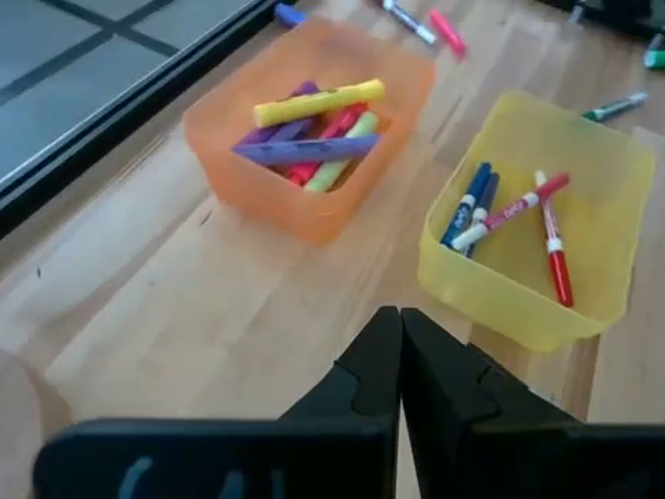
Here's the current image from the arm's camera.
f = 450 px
Prompt: In terms of depth, which comes first from the camera: point (571, 252) or point (166, 449)?
A) point (571, 252)
B) point (166, 449)
Response: B

Prompt: Check which of point (258, 191) and point (100, 392) is farther from the camera.
A) point (258, 191)
B) point (100, 392)
Response: A

Prompt: Which of the two, point (556, 180) or point (175, 408), is further from the camera?
A) point (556, 180)
B) point (175, 408)
Response: A

Prompt: How far is point (588, 212) from where the picture was taken?
A) 0.705 m
B) 0.198 m
C) 0.374 m
Response: C

Prompt: Point (175, 408) is how far from point (166, 449)?
A) 0.260 m
B) 0.142 m
C) 0.476 m
Response: A

Prompt: Checking: how far is point (556, 180) from point (571, 252)?
A) 0.040 m
B) 0.064 m
Response: B

